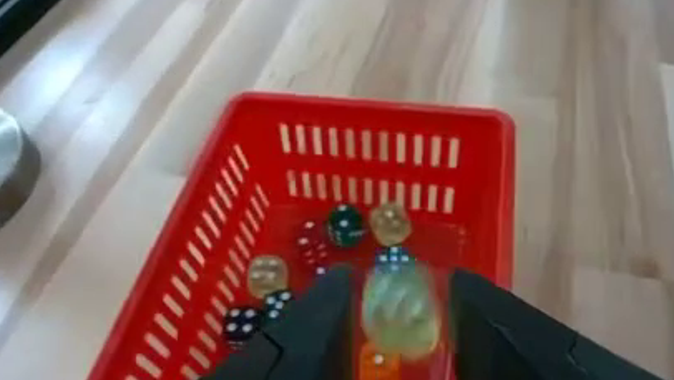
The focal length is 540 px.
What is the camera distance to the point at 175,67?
1.118ft

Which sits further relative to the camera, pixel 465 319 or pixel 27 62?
pixel 27 62

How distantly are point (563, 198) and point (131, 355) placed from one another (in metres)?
0.19

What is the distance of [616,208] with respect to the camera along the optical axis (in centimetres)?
23.4

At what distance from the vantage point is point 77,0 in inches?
16.10

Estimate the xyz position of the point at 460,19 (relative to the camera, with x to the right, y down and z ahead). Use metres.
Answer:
(0.079, -0.109, 0.343)

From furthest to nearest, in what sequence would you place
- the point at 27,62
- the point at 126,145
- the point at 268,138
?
1. the point at 27,62
2. the point at 126,145
3. the point at 268,138

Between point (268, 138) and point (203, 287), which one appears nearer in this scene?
point (203, 287)

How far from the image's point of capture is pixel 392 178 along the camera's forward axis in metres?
0.23

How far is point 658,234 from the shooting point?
223 millimetres

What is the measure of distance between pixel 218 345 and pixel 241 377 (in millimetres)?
151

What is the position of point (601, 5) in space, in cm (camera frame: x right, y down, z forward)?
(16.7, -11.6, 33.6)

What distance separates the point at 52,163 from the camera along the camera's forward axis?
11.59 inches

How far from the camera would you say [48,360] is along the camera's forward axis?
0.711 ft

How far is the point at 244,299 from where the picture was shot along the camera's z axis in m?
0.22

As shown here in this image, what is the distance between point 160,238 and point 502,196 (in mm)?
114

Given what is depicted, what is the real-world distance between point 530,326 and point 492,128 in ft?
0.44

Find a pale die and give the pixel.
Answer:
(399, 306)
